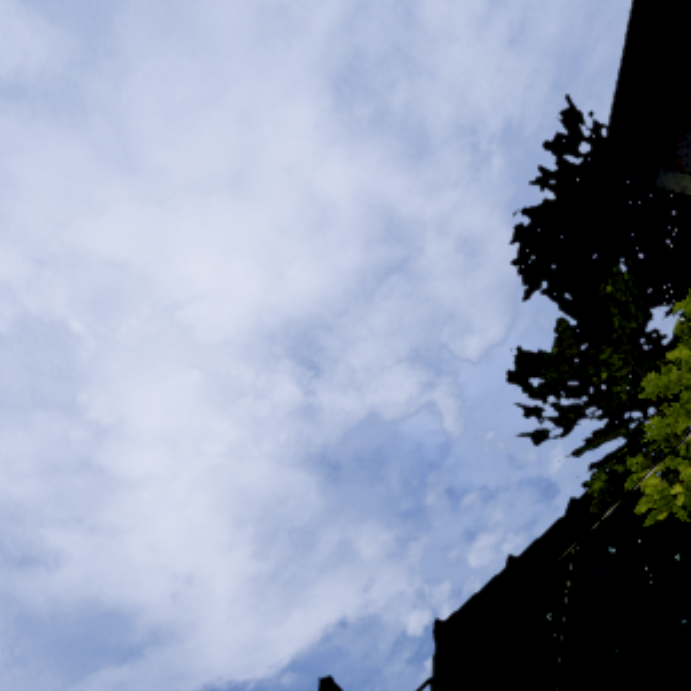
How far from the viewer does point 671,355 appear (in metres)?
12.4

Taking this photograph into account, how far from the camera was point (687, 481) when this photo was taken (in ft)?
41.2

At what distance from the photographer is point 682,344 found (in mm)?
12287

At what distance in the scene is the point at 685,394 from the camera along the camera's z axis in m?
12.6
